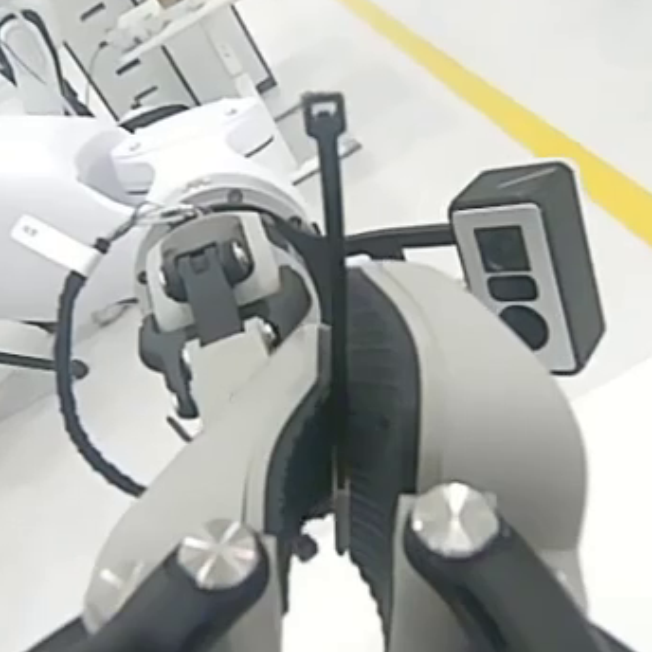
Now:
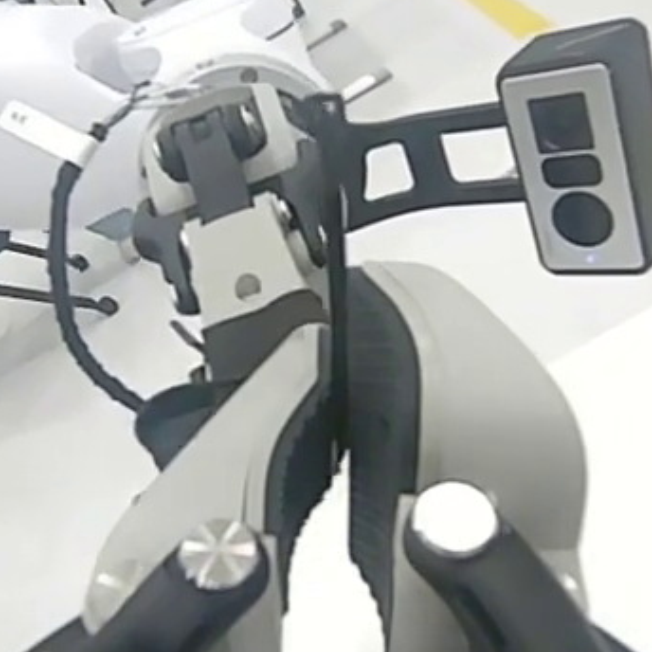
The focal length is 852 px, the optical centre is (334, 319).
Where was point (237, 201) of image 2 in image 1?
[230, 325]
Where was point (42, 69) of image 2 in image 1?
[48, 181]
